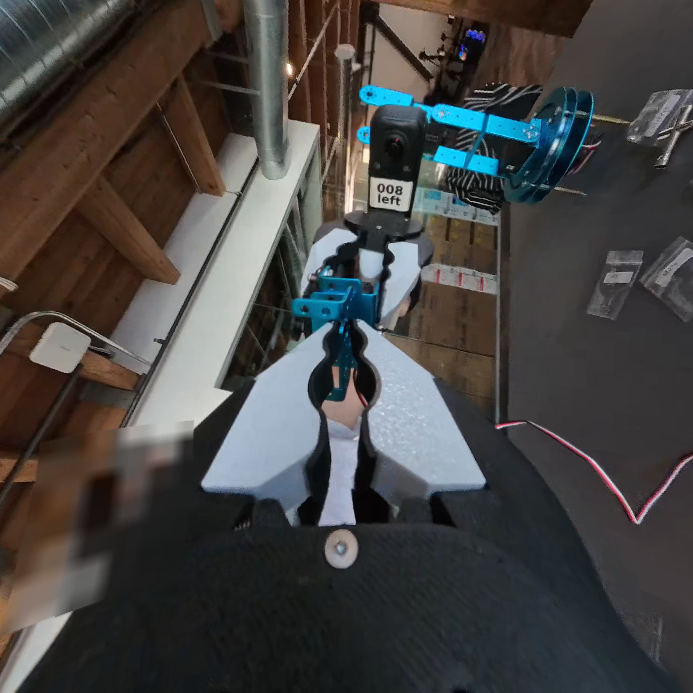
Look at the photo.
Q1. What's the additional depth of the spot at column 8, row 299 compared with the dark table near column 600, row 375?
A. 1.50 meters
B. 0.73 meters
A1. A.

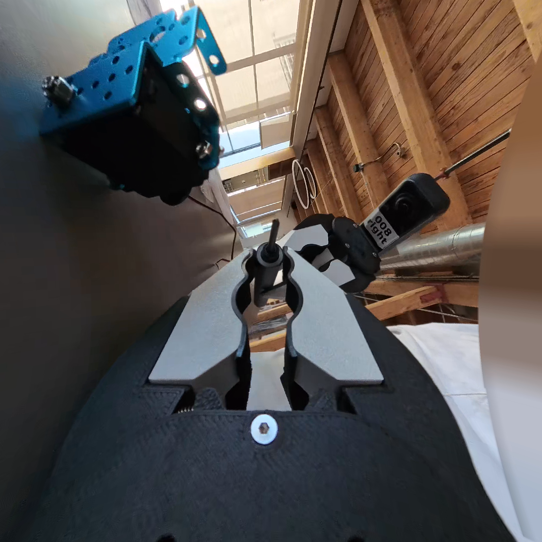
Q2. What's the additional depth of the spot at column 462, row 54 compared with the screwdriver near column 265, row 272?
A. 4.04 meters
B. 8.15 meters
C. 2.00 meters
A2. C.

